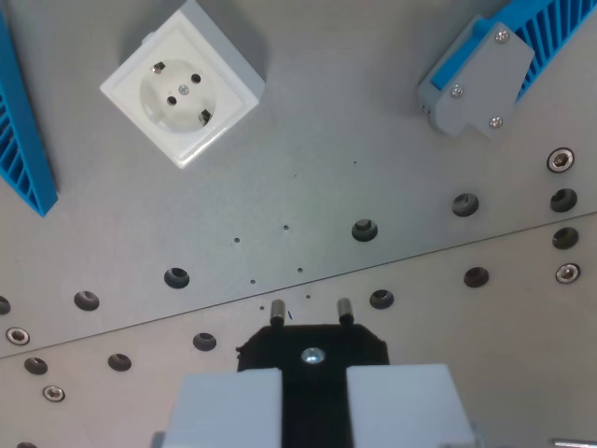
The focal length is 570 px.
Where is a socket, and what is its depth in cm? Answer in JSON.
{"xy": [187, 86], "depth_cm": 31.6}
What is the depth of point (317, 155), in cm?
37.4
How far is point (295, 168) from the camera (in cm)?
37.7
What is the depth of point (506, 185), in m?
0.390
